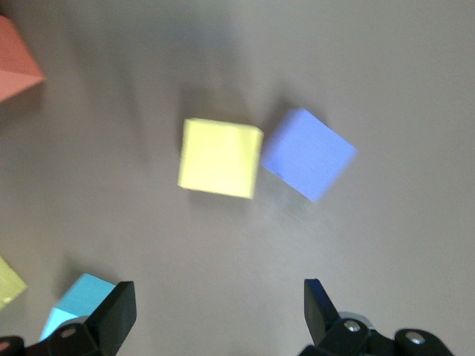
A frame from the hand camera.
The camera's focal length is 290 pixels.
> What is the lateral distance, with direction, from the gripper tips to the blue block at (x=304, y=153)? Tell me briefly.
Around 6.8 centimetres right.
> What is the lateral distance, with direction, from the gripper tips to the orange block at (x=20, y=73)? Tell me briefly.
Around 18.1 centimetres left.
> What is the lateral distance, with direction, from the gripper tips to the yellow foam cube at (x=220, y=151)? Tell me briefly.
Around 0.5 centimetres left.
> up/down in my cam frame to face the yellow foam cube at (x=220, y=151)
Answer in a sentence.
Camera frame says up.
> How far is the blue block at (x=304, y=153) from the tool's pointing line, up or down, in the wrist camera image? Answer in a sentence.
Offset is 7.1 centimetres up.
